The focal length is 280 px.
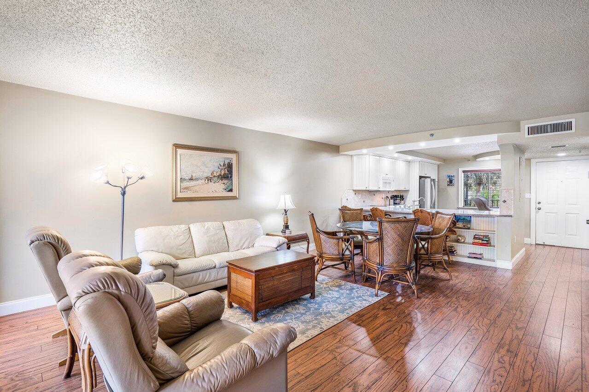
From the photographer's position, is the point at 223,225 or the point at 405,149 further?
the point at 405,149

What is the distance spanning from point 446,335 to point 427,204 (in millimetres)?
6891

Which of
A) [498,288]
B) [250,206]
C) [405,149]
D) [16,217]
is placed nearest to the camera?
[16,217]

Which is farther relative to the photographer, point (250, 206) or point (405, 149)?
point (405, 149)

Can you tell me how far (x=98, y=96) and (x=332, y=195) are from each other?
4.97 meters

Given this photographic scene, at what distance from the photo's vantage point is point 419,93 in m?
3.37

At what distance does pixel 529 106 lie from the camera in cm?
382

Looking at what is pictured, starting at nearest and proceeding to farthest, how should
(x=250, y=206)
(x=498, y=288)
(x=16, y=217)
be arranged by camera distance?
1. (x=16, y=217)
2. (x=498, y=288)
3. (x=250, y=206)

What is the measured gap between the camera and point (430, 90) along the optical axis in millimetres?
3268

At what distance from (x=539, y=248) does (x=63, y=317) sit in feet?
29.0

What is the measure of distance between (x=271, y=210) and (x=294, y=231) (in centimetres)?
63

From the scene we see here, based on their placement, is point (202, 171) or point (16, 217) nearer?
point (16, 217)

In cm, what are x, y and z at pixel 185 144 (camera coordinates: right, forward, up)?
(-172, 439, 82)

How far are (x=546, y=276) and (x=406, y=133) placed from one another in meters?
3.34

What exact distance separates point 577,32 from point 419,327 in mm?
2773

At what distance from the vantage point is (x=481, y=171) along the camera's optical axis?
890cm

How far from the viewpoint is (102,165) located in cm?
335

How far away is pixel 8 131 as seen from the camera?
3.06 m

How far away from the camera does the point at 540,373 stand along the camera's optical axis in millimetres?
2088

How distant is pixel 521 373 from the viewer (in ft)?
6.86

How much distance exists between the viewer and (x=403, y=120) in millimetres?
4656

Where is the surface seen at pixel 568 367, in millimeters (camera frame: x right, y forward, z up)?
(2137, 2170, -1336)

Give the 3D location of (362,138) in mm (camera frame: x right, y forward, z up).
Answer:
(1499, 6172, 1280)
